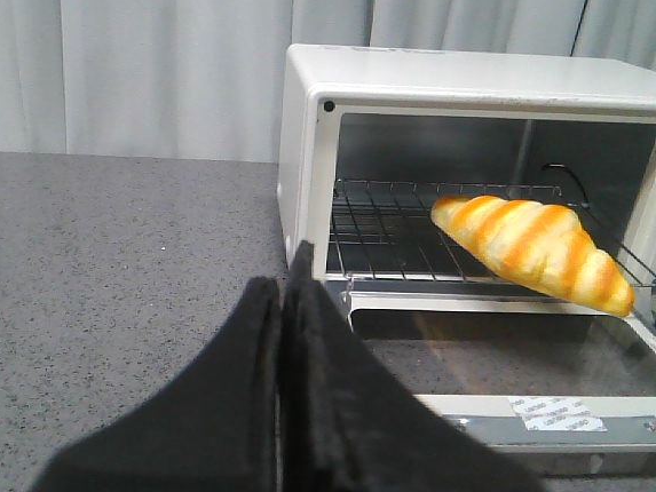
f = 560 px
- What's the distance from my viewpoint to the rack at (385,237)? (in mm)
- About 601 mm from the camera.
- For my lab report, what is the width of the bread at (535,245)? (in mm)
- It measures about 64 mm.
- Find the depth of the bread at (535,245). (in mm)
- Roughly 401 mm.
